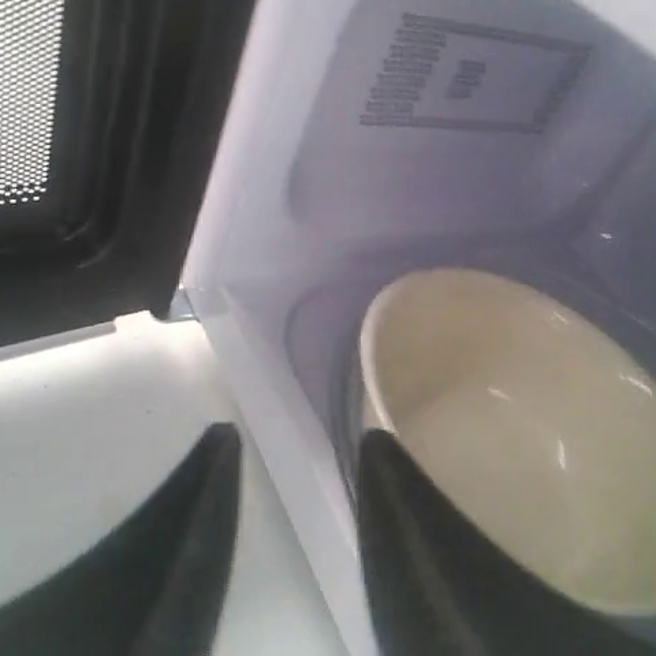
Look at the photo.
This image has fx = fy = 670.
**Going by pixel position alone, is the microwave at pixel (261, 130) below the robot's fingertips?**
no

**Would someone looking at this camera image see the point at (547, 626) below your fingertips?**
yes

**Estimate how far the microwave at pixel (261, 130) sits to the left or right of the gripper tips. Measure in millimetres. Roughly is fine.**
12 millimetres to the left

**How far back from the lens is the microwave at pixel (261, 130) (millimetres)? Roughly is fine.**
262 millimetres

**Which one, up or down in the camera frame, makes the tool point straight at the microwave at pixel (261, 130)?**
up

